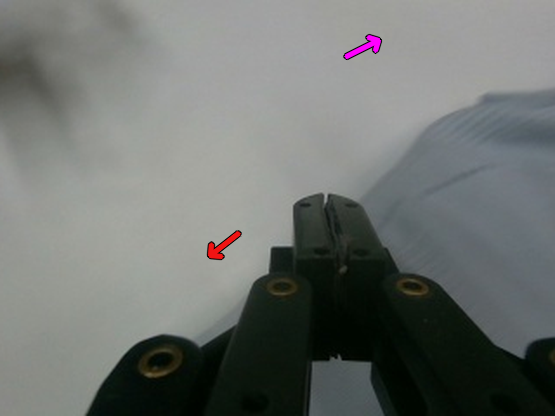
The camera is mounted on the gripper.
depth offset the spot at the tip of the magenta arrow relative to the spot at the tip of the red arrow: 64 millimetres
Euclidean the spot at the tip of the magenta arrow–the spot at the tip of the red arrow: 194 millimetres
